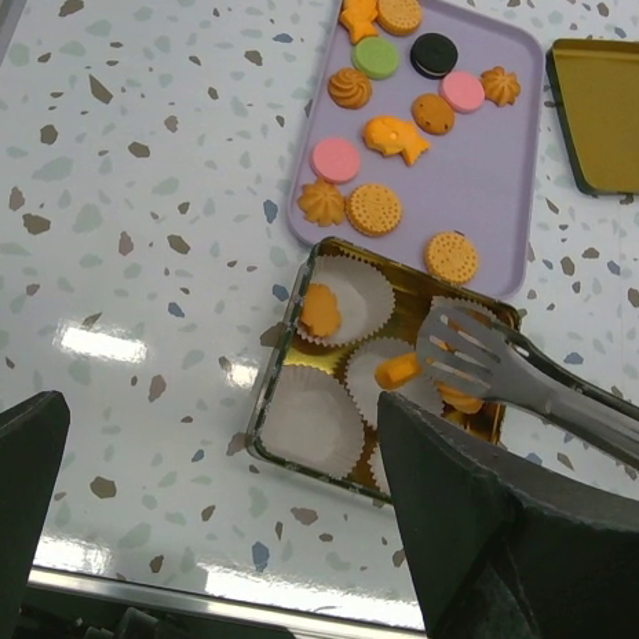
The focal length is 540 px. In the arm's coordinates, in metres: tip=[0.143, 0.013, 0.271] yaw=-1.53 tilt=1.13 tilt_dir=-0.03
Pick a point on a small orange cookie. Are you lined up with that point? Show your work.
Small orange cookie: at (400, 373)
Where the gripper would land, going straight down: (184, 443)
Error right in the picture ~ 0.147 m
Error up in the picture ~ 0.046 m
Picture right, in the arm's axes = (cos(yaw), sin(yaw)) = (cos(-1.53), sin(-1.53)) = (0.041, -0.999)
Picture up, in the arm's axes = (-sin(yaw), cos(yaw)) = (0.999, 0.041)
Move = error right * picture right + error up * picture up = 0.147 * (0.041, -0.999) + 0.046 * (0.999, 0.041) = (0.052, -0.145) m
New position = tip + move = (0.143, 0.013) + (0.052, -0.145) = (0.195, -0.132) m
Distance to move = sqrt(0.052**2 + (-0.145)**2) = 0.154 m
Lined up (within 0.02 m)? 0.154 >= 0.02, so no
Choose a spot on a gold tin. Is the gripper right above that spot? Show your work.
Gold tin: at (273, 431)
Where the gripper would land, going straight down: (184, 443)
Error right in the picture ~ 0.065 m
Error up in the picture ~ 0.008 m
Picture right, in the arm's axes = (cos(yaw), sin(yaw)) = (cos(-1.53), sin(-1.53)) = (0.041, -0.999)
Picture up, in the arm's axes = (-sin(yaw), cos(yaw)) = (0.999, 0.041)
Move = error right * picture right + error up * picture up = 0.065 * (0.041, -0.999) + 0.008 * (0.999, 0.041) = (0.011, -0.065) m
New position = tip + move = (0.143, 0.013) + (0.011, -0.065) = (0.154, -0.052) m
Distance to move = sqrt(0.011**2 + (-0.065)**2) = 0.066 m
Lined up (within 0.02 m)? 0.066 >= 0.02, so no
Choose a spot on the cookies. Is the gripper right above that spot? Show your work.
Cookies: at (372, 208)
Where the gripper would land, going straight down: (184, 443)
Error right in the picture ~ 0.154 m
Error up in the picture ~ 0.197 m
Picture right, in the arm's axes = (cos(yaw), sin(yaw)) = (cos(-1.53), sin(-1.53)) = (0.041, -0.999)
Picture up, in the arm's axes = (-sin(yaw), cos(yaw)) = (0.999, 0.041)
Move = error right * picture right + error up * picture up = 0.154 * (0.041, -0.999) + 0.197 * (0.999, 0.041) = (0.203, -0.146) m
New position = tip + move = (0.143, 0.013) + (0.203, -0.146) = (0.346, -0.133) m
Distance to move = sqrt(0.203**2 + (-0.146)**2) = 0.250 m
Lined up (within 0.02 m)? 0.250 >= 0.02, so no
